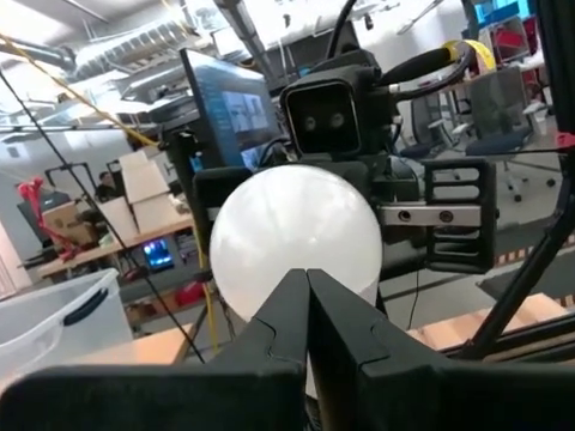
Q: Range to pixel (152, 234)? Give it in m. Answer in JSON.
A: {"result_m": 2.098}
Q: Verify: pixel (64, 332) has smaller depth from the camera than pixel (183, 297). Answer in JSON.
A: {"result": true}
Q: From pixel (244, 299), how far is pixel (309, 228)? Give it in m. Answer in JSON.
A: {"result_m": 0.032}
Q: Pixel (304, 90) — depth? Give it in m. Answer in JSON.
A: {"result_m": 0.249}
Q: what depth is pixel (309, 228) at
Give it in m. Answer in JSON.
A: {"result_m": 0.133}
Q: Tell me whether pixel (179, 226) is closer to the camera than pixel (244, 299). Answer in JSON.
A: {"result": false}
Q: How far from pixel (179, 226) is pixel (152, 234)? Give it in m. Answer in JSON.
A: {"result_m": 0.157}
